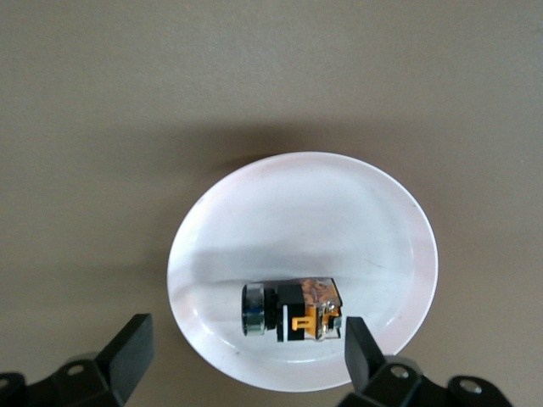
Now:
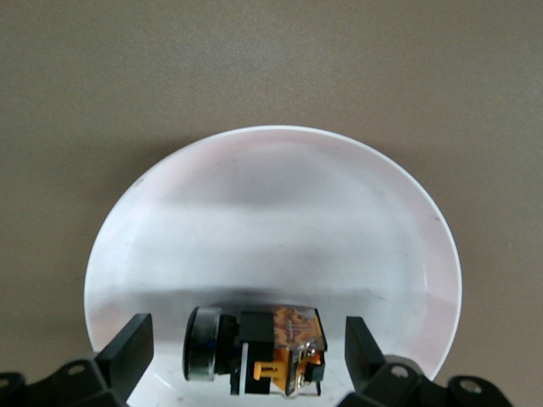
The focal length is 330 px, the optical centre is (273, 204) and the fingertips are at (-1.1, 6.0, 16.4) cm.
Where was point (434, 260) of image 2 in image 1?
[417, 237]
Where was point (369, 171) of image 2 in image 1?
[363, 175]
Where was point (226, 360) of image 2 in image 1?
[272, 319]
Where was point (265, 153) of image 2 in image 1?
[285, 169]
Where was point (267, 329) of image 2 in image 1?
[298, 295]
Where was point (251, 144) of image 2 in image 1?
[275, 165]
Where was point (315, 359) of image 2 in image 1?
[334, 312]
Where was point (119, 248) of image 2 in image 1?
[186, 247]
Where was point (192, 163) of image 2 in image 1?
[233, 183]
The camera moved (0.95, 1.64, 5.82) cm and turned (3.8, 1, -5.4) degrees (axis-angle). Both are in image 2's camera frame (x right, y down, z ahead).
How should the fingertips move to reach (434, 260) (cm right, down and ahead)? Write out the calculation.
Match in image 1: (417, 237)
Lens distortion: small
Without the rotation = (417, 237) rotated by (-3.8, -1, 5.4) degrees = (407, 272)
Parallax in x = 407 - 434 = -27 px
Pixels from centre = 407 - 273 = 134 px
Depth = (focal length * move right - pixels from centre * move ahead) / parallax = (330 * 0.95 - 134 * 5.82) / (-27) = (313.5 - 779.88) / (-27) = -466.38 / (-27) = 17.3 cm
Right of the camera = (x - centre x) * depth / focal length = (434 - 273) * 17.3 / 330 = 8.4 cm
Down from the camera = (y - centre y) * depth / focal length = (260 - 204) * 17.3 / 330 = 2.9 cm
From the fingertips = (right, down, depth) - fingertips = (8.4, 2.9, 17.3) - (-1.1, 6.0, 16.4) = (9.5, -3.1, 0.9) cm
Would closing now pinch that exact spot? no
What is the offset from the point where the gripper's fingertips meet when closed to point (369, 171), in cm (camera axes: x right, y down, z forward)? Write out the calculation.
Match in image 1: (363, 175)
Lens distortion: small
Without the rotation = (363, 175) rotated by (-3.8, -1, 5.4) degrees = (358, 205)
Parallax in y = 205 - 171 = 34 px
Pixels from centre = 205 - 204 = 1 px
Depth = (focal length * move down - pixels from centre * move ahead) / parallax = (330 * 1.64 - 1 * 5.82) / 34 = (541.2 - 5.82) / 34 = 535.38 / 34 = 15.7 cm
Right of the camera = (x - centre x) * depth / focal length = (369 - 273) * 15.7 / 330 = 4.6 cm
Down from the camera = (y - centre y) * depth / focal length = (171 - 204) * 15.7 / 330 = -1.6 cm
From the fingertips = (right, down, depth) - fingertips = (4.6, -1.6, 15.7) - (-1.1, 6.0, 16.4) = (5.7, -7.6, -0.7) cm
Would closing now pinch that exact spot? no
